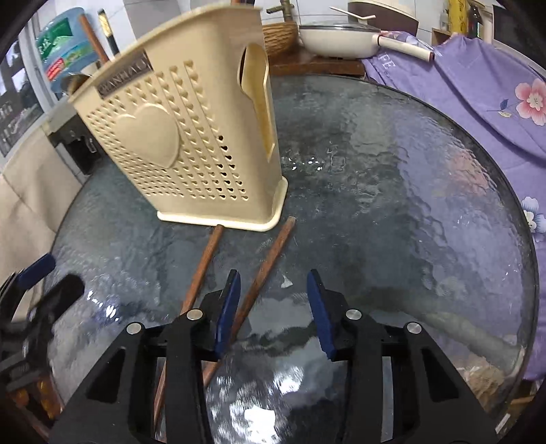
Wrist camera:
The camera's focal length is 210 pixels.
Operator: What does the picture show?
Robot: A black gripper reaches toward two thin brown sticks on a dark, shiny table, beside a cream holder with small holes and a heart shape on its side.
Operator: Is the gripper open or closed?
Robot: The gripper is open.
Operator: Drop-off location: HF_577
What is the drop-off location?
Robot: HF_577
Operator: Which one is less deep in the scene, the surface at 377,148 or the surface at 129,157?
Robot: Looks like the surface at 129,157.
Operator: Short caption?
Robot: Gripper over a glossy black table
